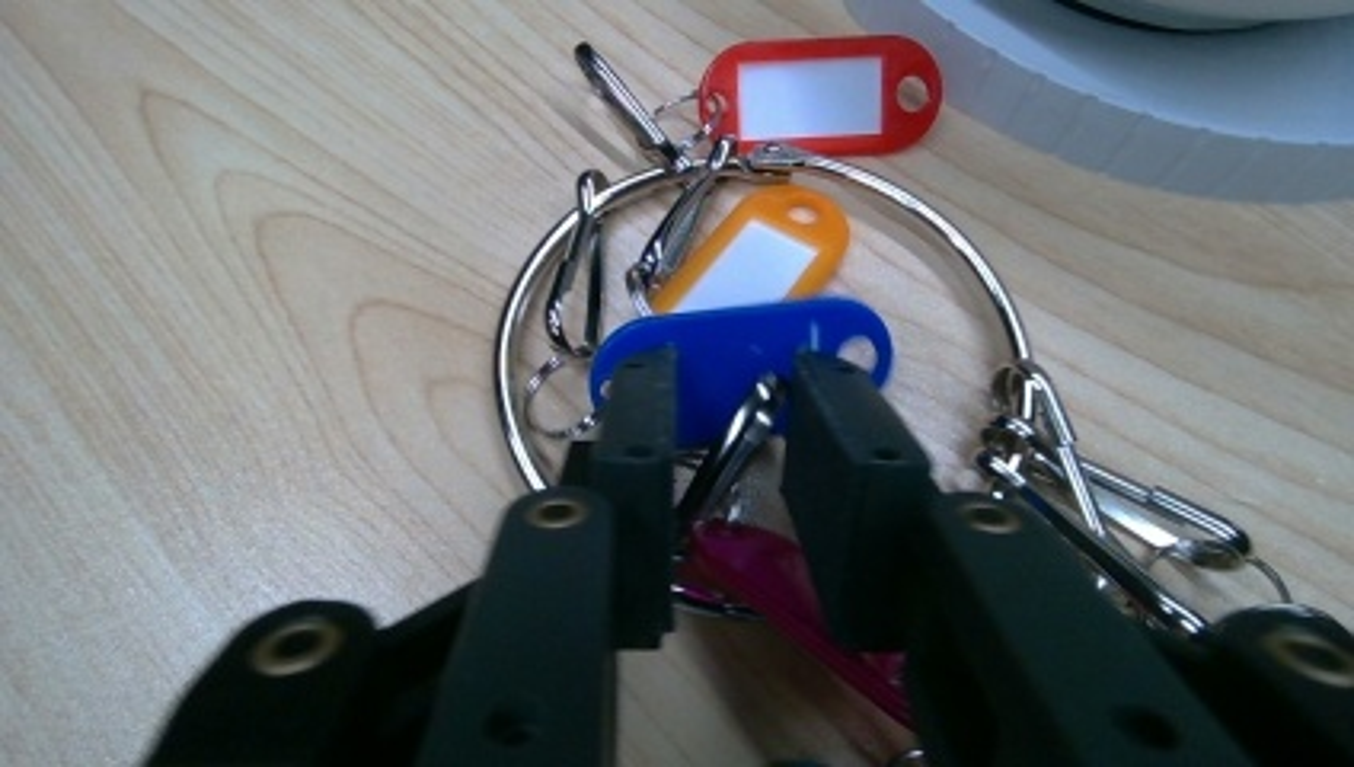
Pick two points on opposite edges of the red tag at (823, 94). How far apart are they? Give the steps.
Actual size ≈ 4.7 cm
Opposite edges: (700, 94), (940, 94)
Apparent size = 940 - 700 = 240 px
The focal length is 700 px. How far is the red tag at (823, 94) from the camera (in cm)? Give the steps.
Distance from the camera = focal length × actual size / apparent size = 700 × 4.7 / 240 = 13.7 cm
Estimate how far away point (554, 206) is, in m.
0.13
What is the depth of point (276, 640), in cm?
5.6
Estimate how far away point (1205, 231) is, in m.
0.13
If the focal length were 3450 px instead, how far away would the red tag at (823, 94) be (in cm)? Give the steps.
Distance from the camera = focal length × actual size / apparent size = 3450 × 4.7 / 240 = 67.6 cm
